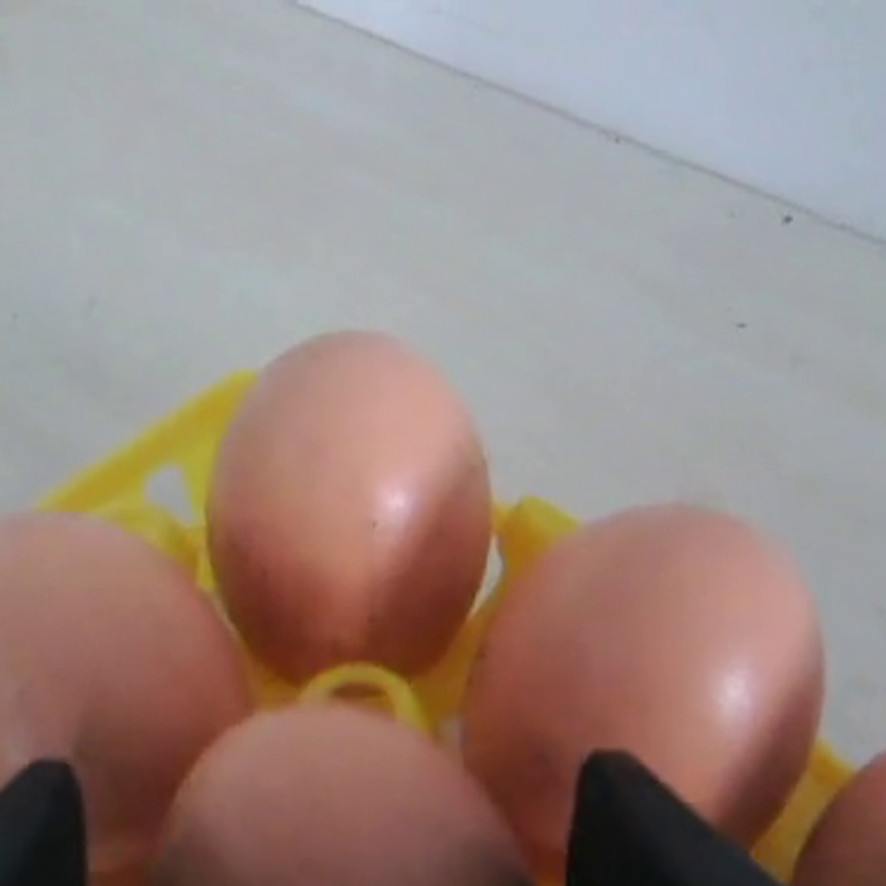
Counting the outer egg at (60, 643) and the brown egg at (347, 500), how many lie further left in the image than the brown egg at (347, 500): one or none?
one

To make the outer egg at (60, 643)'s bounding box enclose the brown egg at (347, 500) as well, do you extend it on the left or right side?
right

